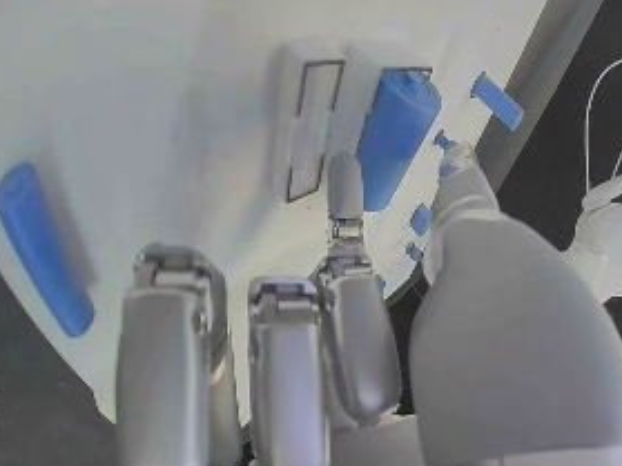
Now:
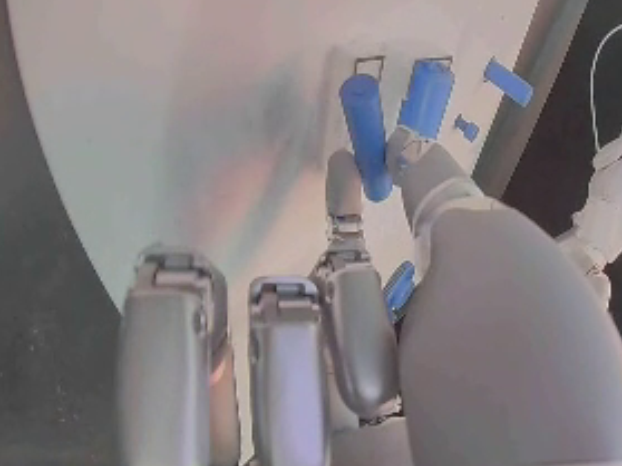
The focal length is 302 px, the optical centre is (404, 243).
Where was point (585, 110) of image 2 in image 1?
[577, 144]
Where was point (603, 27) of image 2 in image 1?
[602, 57]
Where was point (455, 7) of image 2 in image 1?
[442, 12]
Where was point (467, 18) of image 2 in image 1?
[455, 27]
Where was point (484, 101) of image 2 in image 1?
[470, 119]
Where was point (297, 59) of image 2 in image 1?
[230, 56]
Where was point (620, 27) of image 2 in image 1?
out of view
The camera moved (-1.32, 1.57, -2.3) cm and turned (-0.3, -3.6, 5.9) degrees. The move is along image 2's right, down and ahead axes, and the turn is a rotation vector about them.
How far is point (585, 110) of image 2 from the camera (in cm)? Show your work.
Same point in image 1: (577, 144)
Lens distortion: too large to triangulate
Depth ≈ 64.3 cm
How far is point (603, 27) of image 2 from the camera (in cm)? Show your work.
Same point in image 1: (602, 57)
Lens distortion: too large to triangulate
Depth ≈ 53.9 cm
